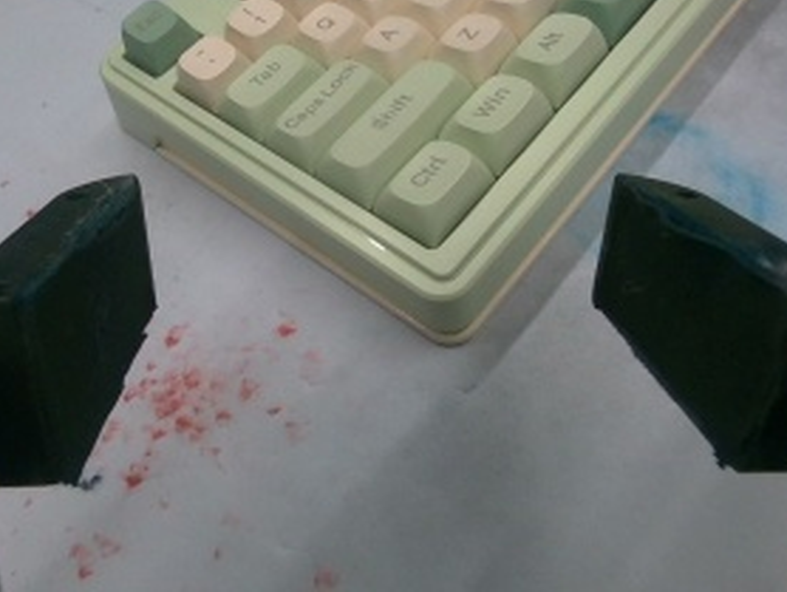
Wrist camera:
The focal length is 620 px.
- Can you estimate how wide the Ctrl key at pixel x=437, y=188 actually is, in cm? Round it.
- Just about 2 cm.
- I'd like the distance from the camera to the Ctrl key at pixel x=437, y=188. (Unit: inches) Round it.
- I'd say 5 in.
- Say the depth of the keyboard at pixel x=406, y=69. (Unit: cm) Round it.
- The keyboard at pixel x=406, y=69 sits about 16 cm away.
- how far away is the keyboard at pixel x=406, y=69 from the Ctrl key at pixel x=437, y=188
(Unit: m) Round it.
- Somewhere around 0.04 m.
